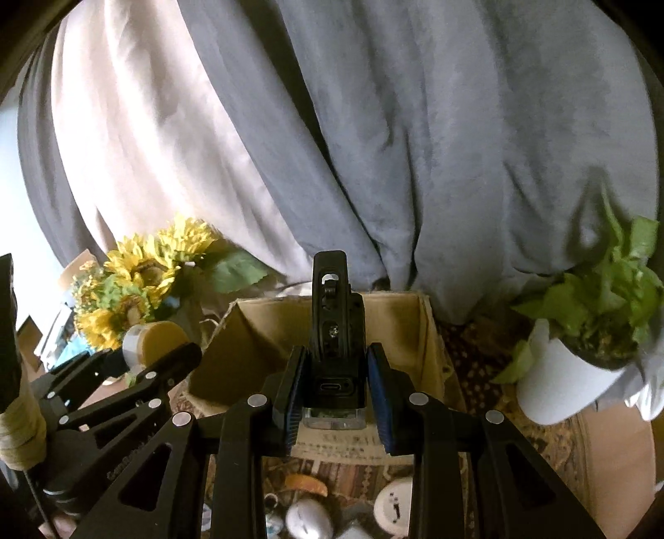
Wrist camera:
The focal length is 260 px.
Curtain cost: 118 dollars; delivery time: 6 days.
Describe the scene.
A black gripper reaches toward an open cardboard box sitting on a patterned cloth. Yellow sunflowers and a roll of tape are on the left, and a potted green plant is on the right. Grey and pale curtains hang behind everything.
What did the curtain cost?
118 dollars
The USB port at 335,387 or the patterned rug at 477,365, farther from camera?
the patterned rug
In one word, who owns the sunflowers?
Unknown
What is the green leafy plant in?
The green leafy plant is in a white pot.
